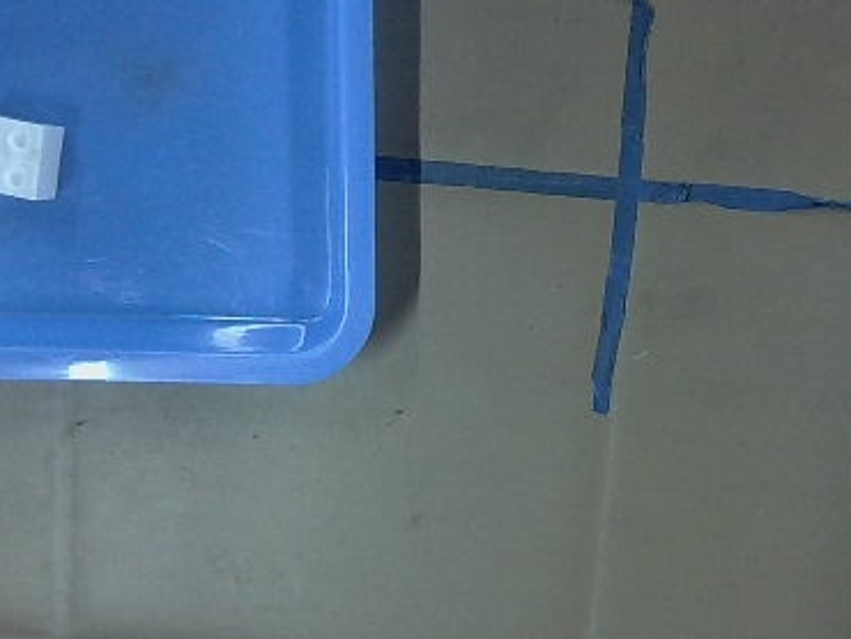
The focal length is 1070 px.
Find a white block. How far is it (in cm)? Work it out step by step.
Position in the image: (12, 155)
Edge pixels: (4, 195), (18, 120)
Size in the image = sqrt((18 - 4)^2 + (195 - 120)^2) = 76 px
True size: about 3.2 cm
Distance = focal length * true size / size in the image = 1070 * 3.2 / 76 = 45.1 cm
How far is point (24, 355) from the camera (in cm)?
45.2
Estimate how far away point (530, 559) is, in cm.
50.1
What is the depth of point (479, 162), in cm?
46.6
